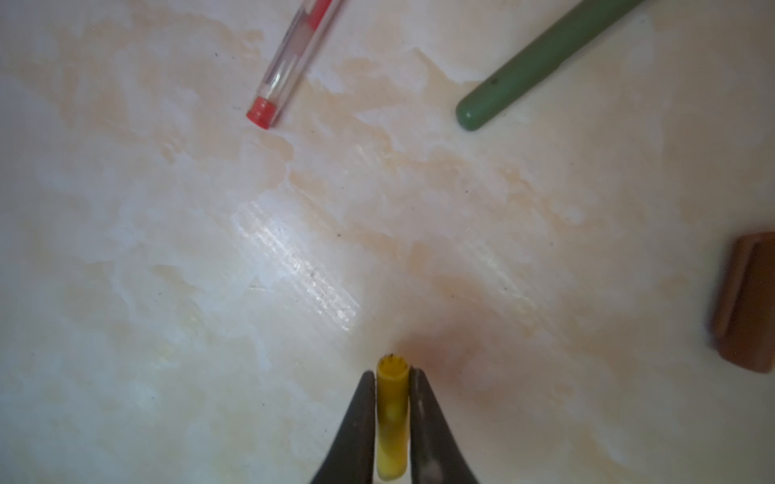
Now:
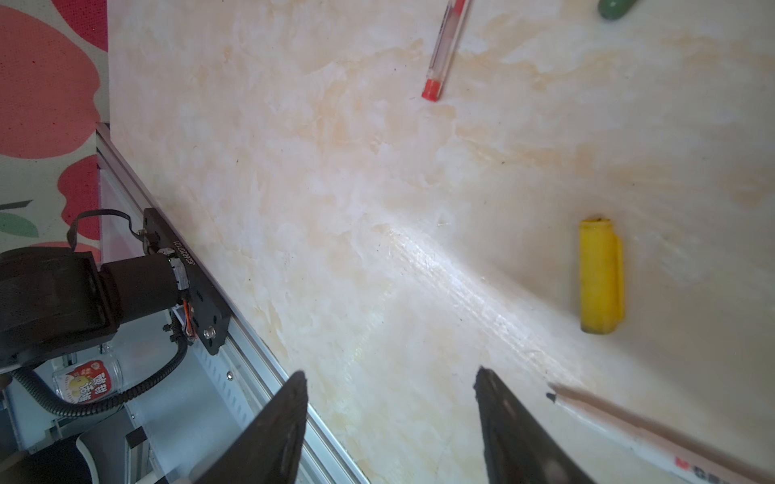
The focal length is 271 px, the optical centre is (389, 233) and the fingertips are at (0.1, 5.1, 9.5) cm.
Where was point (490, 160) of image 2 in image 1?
[325, 227]
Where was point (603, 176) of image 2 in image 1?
[430, 280]
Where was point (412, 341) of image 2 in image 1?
[194, 425]
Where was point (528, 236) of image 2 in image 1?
[352, 325]
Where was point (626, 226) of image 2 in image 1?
[440, 334]
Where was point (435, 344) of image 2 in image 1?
[226, 428]
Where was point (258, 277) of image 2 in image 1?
out of view
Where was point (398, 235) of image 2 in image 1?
[191, 287]
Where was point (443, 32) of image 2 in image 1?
[288, 41]
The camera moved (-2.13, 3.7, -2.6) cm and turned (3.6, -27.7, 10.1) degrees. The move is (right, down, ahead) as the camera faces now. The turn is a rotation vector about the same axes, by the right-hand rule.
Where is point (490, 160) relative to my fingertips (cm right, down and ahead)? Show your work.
Same point in image 1: (325, 227)
Lens distortion: small
Without the rotation = (325, 227) rotated by (-3.6, 27.7, -10.1) degrees = (459, 244)
Shift in y = 244 − 160 = 84 px
Pixels from centre = 244 − 233 = 11 px
Depth = (focal length × move down − pixels from centre × move ahead) / shift = (271 × 3.7 − 11 × (-2.6)) / 84 = (1002.7 − (-28.6)) / 84 = 1031.3 / 84 = 12.3 cm
Right of the camera ≈ 4.6 cm
Down from the camera ≈ -3.1 cm
Offset = (right, down, depth) − fingertips = (4.6, -3.1, 12.3) − (0.1, 5.1, 9.5) = (4.5, -8.2, 2.8) cm
Between the fingers? no
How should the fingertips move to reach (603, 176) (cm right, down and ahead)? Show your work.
Same point in image 1: (430, 280)
Lens distortion: small
Without the rotation = (430, 280) rotated by (-3.6, 27.7, -10.1) degrees = (602, 288)
Shift in y = 288 − 176 = 112 px
Pixels from centre = 288 − 233 = 55 px
Depth = (focal length × move down − pixels from centre × move ahead) / shift = (271 × 3.7 − 55 × (-2.6)) / 112 = (1002.7 − (-143)) / 112 = 1145.7 / 112 = 10.2 cm
Right of the camera ≈ 8.1 cm
Down from the camera ≈ -2.0 cm
Offset = (right, down, depth) − fingertips = (8.1, -2.0, 10.2) − (0.1, 5.1, 9.5) = (8.0, -7.1, 0.7) cm
Between the fingers? no
